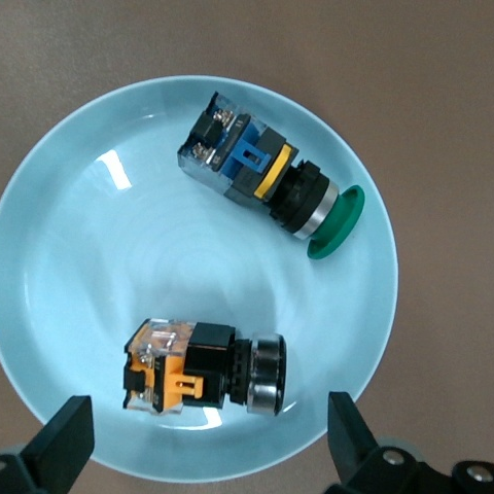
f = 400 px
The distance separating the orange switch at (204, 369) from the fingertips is 0.6in.
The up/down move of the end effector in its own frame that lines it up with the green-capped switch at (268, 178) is 3.6in up.
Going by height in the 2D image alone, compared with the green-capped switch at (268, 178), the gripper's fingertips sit lower.
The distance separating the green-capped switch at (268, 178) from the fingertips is 3.7in.
